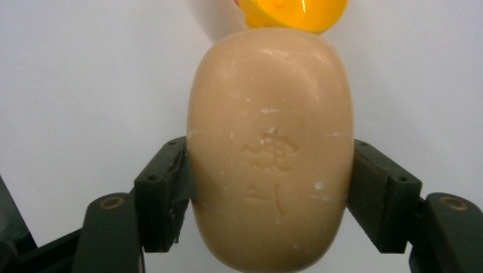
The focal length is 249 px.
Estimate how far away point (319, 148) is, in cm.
7.7
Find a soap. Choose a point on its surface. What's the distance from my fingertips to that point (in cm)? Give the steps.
Where the fingertips would meet: at (260, 150), depth ≈ 11.2 cm
Soap: at (271, 150), depth ≈ 7.6 cm
Ahead = object depth − fingertip depth = 7.6 − 11.2 = -3.6 cm
Right of the fingertips ≈ 0.1 cm
Down from the fingertips ≈ -0.2 cm
Straight-line distance = √(ahead² + right² + down²) = √((-3.6)² + 0.1² + (-0.2)²) = 3.6 cm
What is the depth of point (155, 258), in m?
0.163
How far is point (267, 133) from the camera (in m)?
0.075
